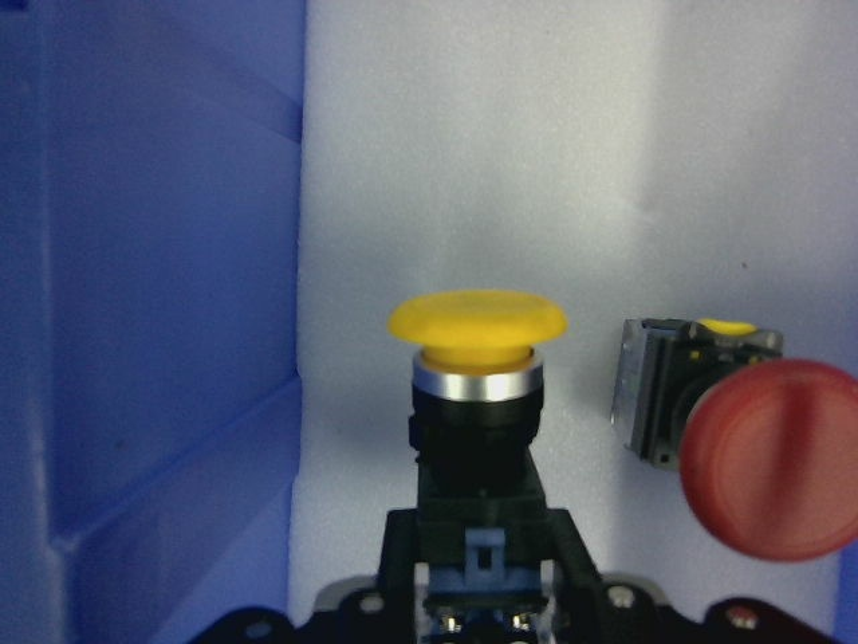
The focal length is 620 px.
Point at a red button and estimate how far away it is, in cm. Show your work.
Pixel: (770, 442)
Opposite edges: (769, 361), (769, 558)
Span in the image = 558 - 361 = 197 px
True span ~ 3.6 cm
Depth = focal length * true span / span in the image = 620 * 3.6 / 197 = 11.3 cm
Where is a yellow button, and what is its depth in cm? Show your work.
Pixel: (465, 329)
Opposite edges: (390, 330), (563, 330)
Span in the image = 563 - 390 = 173 px
True span ~ 4.0 cm
Depth = focal length * true span / span in the image = 620 * 4.0 / 173 = 14.3 cm
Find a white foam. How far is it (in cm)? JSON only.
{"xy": [618, 160], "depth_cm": 18.4}
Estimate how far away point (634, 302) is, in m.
0.189
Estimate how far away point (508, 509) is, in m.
0.132
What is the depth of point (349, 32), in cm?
18.5
